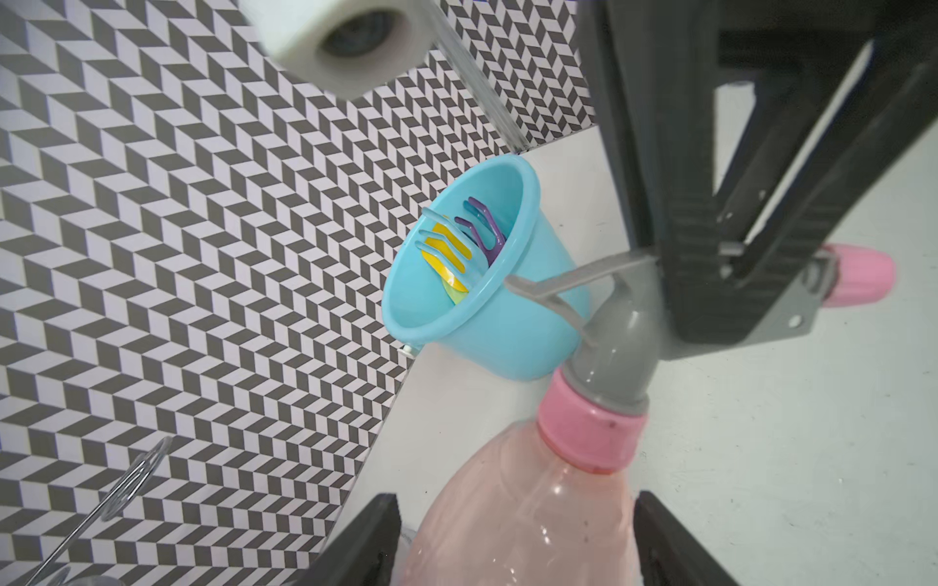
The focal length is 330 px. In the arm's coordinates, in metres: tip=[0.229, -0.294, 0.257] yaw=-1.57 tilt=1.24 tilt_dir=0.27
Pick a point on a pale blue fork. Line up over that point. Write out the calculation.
Pale blue fork: at (442, 235)
Going straight down, the gripper lands at: (693, 553)
Error right in the picture: about -0.153 m
Error up in the picture: about 0.314 m
Picture right, in the arm's axes = (cos(yaw), sin(yaw)) = (cos(-1.57), sin(-1.57)) = (0.001, -1.000)
Picture up, in the arm's axes = (-sin(yaw), cos(yaw)) = (1.000, 0.001)
Move = error right * picture right + error up * picture up = -0.153 * (0.001, -1.000) + 0.314 * (1.000, 0.001) = (0.314, 0.153) m
New position = tip + move = (0.229, -0.294) + (0.314, 0.153) = (0.543, -0.141) m
Length of the move = sqrt(0.314^2 + 0.153^2) = 0.349 m
Already lined up (within 0.02 m)? 0.349 >= 0.02, so no
